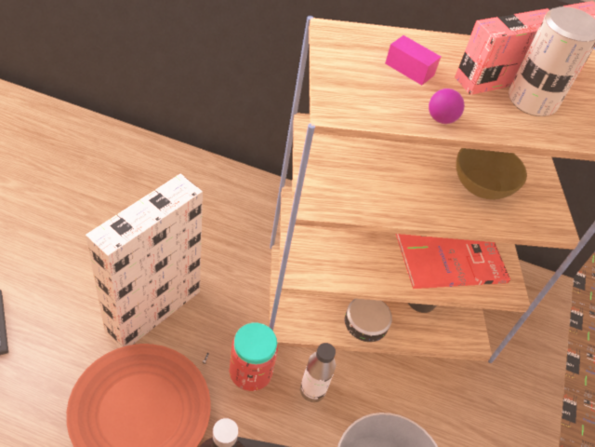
<question>What's the depth of the bottle at 318,373 in this frame (mm)? Use a full sentence.</question>
<answer>The bottle at 318,373 appears at a camera distance of 1058 mm.</answer>
<question>From where this photo was taken, how far away is the bowl at 490,172 (mm)? Use a full sentence.</question>
<answer>The bowl at 490,172 appears at a camera distance of 1020 mm.</answer>
<question>Find the real distance, not the image one, between the book at 451,262 and the bowl at 490,172. In mm, please. Use a full sentence.</question>
<answer>As the crow flies, the book at 451,262 to the bowl at 490,172 is 179 mm.</answer>
<question>What distance is the spot at 282,338 from the camera at (mm)? Use a full sentence.</question>
<answer>The spot at 282,338 appears at a camera distance of 1195 mm.</answer>
<question>i need the depth for the book at 451,262
In mm, please. Use a full sentence.</question>
<answer>From the lens, the book at 451,262 is about 1119 mm away.</answer>
<question>Which one's further back, the spot at 35,200 or the spot at 328,365? Use a full sentence.</question>
<answer>Depth comparison of the spot at 35,200 and the spot at 328,365: the farther is the spot at 35,200.</answer>
<question>Which is at less depth: the jar at 253,357 or the spot at 544,250? Use a full sentence.</question>
<answer>Comparing how far the jar at 253,357 and the spot at 544,250 are from the camera, the nearer is the jar at 253,357.</answer>
<question>what is distance of the spot at 105,357 to the camera
In mm, please. Use a full sentence.</question>
<answer>The distance between the lens and the spot at 105,357 is 1114 mm.</answer>
